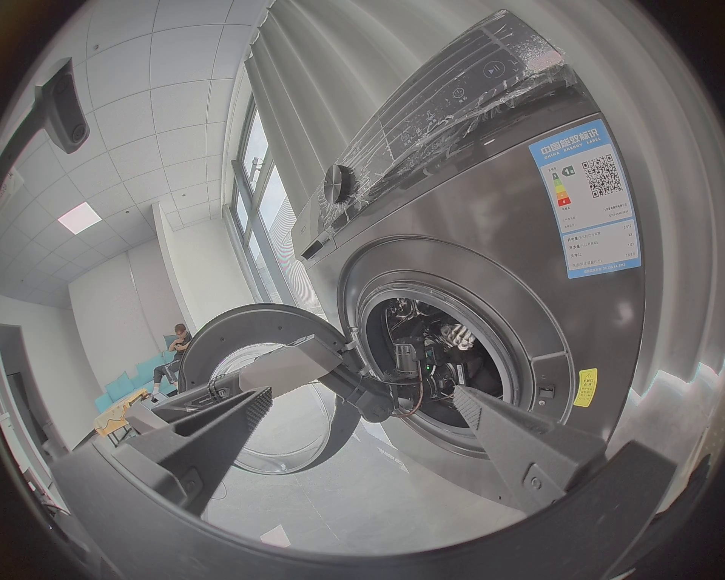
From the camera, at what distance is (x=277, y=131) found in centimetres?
97.3

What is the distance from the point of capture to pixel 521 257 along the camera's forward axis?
140mm

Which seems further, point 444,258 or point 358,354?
point 358,354

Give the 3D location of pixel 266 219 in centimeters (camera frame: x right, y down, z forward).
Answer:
(-127.3, -93.9, 236.2)

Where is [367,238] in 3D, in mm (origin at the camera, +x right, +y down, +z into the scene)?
(8, -75, 278)

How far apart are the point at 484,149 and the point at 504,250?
0.289 ft

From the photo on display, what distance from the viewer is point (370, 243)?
27.9 centimetres

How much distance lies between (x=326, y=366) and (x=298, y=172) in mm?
1084

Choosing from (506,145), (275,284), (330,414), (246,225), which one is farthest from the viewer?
(246,225)

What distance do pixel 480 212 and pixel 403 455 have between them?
0.774 m

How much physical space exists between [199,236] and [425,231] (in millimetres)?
4364

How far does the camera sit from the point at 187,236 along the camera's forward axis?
2.874 m

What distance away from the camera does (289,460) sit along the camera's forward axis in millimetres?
354

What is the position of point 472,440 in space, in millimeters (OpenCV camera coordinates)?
(206, 282, 281)

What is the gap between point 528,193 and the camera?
0.116 meters

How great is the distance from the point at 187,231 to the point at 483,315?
14.905ft

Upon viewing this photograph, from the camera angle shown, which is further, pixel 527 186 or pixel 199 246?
pixel 199 246

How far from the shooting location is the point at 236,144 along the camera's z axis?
78.90 inches

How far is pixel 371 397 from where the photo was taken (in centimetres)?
29.1

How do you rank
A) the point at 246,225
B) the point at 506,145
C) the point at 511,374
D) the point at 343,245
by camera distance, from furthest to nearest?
the point at 246,225 > the point at 343,245 > the point at 511,374 > the point at 506,145

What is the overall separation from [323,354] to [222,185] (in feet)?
12.439

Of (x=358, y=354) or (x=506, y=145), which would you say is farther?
(x=358, y=354)

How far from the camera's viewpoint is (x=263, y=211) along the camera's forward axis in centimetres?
235.5
